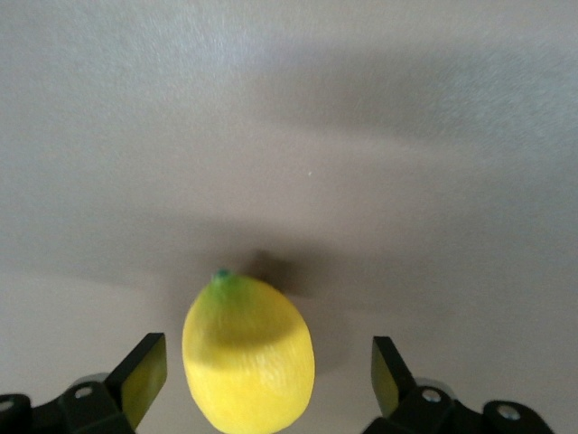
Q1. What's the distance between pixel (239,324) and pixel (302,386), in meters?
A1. 0.04 m.

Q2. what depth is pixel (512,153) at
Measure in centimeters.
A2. 15 cm.

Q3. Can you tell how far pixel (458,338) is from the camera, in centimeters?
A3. 19 cm.

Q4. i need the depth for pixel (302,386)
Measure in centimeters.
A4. 14 cm.

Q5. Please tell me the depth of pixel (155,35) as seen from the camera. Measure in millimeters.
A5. 141 mm.

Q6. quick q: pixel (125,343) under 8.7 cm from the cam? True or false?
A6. False.

